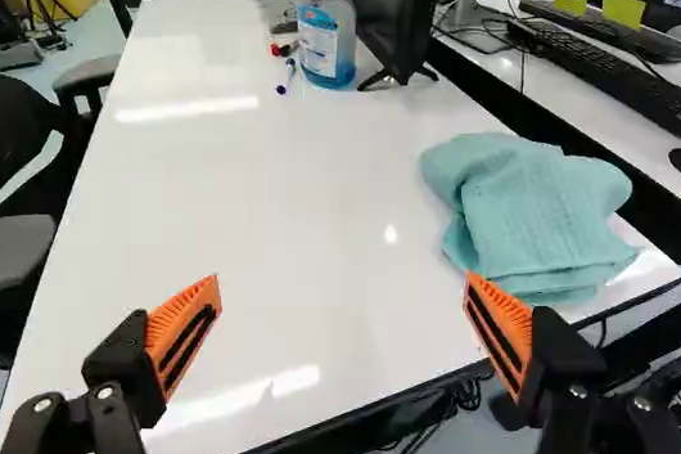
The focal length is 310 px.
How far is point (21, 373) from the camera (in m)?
0.231
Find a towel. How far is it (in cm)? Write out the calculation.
Position in the image: (537, 210)
Endpoints: (447, 225), (618, 209)
Span in pixels = √((618 − 447)² + (225 − 209)²) = 172 px
Physical span ≈ 16.5 cm
Depth = focal length × physical span / span in pixels = 310 × 16.5 / 172 = 29.7 cm
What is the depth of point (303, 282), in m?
0.286
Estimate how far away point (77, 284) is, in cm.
28.4
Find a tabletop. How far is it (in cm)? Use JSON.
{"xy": [261, 185], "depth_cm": 37.5}
